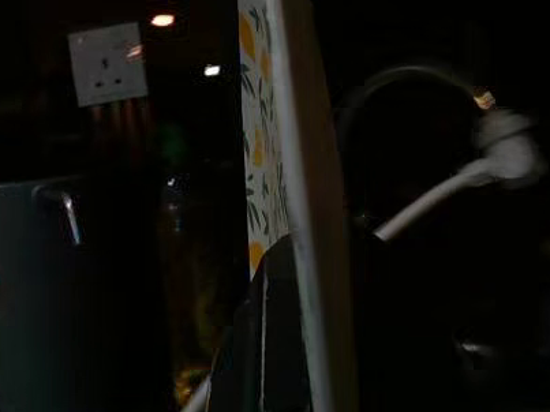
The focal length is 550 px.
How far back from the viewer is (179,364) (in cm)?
55.1

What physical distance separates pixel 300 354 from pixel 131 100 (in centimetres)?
56.2

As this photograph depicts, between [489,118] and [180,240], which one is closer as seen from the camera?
[489,118]

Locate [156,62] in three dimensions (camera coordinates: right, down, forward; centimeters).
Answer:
(-12.7, -15.5, 58.2)

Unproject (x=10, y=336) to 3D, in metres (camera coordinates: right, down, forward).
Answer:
(-0.235, 0.115, 0.496)

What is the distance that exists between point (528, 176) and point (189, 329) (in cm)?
33.4

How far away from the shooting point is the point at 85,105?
23.58 inches

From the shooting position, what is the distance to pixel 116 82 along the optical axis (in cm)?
59.1

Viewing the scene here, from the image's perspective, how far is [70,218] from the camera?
39.3cm

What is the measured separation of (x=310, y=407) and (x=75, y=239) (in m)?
0.362

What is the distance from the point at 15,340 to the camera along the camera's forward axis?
49.6 cm

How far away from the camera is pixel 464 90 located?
1.432ft

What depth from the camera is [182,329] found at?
0.541 meters

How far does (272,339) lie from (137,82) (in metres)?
0.558

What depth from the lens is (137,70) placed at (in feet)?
1.921

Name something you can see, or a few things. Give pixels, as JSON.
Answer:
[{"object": "plate", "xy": [273, 119]}]

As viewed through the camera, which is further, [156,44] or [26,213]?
[156,44]

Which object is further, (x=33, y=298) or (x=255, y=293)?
(x=33, y=298)
